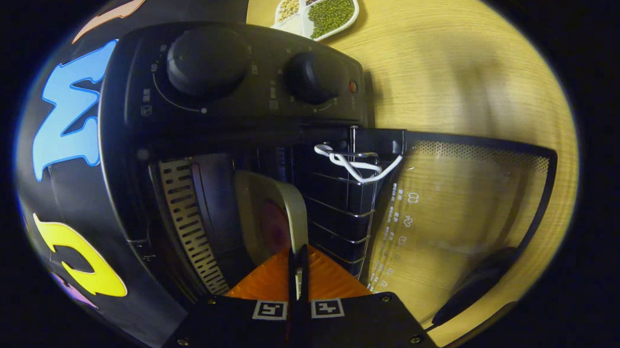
**How far is it from the black electric oven at (246, 91) over to the point at (225, 72) (cm)? Digits only.**
2.0

**How far is it from the point at (341, 129) over to the point at (304, 120) (cm)? Digits only.**
3.9

**How far is it from the point at (425, 52) over to the point at (419, 208) (cm)? Digits only.**
16.5

**How far is it from the point at (172, 139) over to the point at (363, 89) (cm)? Digits only.**
15.6

**hey which is further back, the point at (341, 129) or the black electric oven at (246, 91)**
point at (341, 129)

**The point at (225, 72) nearer to the lens than the point at (363, 89)? (yes/no)**
yes

**Could you check which is nearer to the camera, the point at (172, 139) or the point at (425, 52)?**
point at (172, 139)

**how far away is the point at (304, 120) from the camera in this shot
Give it in cm. Digits only.**
11.1

